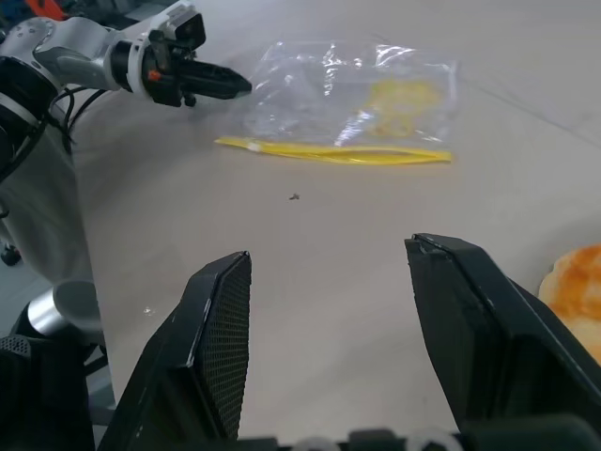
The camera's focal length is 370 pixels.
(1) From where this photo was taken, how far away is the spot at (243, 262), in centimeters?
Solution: ~9.5 cm.
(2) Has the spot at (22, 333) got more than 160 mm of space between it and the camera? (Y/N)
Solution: Y.
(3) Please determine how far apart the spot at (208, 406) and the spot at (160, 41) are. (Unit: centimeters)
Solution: ~40.2 cm.
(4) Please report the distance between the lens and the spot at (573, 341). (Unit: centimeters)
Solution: ~6.1 cm.
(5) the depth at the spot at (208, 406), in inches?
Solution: ~2.5 in.
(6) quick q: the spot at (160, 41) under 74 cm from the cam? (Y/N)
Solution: Y.
